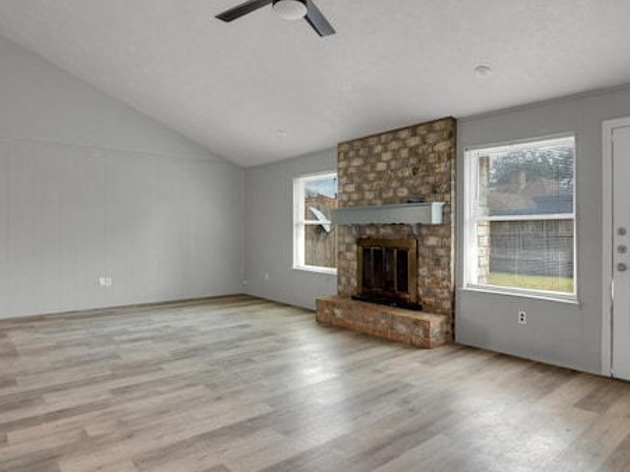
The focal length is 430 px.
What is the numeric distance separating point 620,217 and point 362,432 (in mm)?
2745

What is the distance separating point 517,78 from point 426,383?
2.71 m

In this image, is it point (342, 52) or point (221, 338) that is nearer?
point (342, 52)

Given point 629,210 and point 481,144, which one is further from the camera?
point 481,144

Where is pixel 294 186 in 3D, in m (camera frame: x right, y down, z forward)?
(-0.33, -0.81, 6.93)

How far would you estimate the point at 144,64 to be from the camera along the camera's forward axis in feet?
17.2

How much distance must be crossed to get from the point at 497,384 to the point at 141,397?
274cm

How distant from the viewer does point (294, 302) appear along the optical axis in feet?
22.7

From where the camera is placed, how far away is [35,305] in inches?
236

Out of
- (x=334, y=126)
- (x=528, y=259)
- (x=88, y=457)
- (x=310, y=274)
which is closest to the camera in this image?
(x=88, y=457)

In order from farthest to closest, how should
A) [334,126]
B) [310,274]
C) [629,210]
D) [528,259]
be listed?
1. [310,274]
2. [334,126]
3. [528,259]
4. [629,210]

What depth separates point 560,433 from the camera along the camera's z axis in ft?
8.56

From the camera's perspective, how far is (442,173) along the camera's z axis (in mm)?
4629

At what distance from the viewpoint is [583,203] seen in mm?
3692

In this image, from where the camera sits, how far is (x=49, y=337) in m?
4.92

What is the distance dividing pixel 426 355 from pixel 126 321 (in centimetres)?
385

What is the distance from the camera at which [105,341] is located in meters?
4.76

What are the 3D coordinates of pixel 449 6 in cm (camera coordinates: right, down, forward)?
(100, -171, 311)

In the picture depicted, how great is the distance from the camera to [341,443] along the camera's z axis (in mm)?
2522

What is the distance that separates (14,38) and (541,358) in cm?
721

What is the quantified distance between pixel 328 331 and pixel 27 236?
426 centimetres

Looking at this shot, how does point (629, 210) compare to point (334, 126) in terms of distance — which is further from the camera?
point (334, 126)

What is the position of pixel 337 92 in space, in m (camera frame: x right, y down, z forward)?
(0.25, -1.57, 4.65)
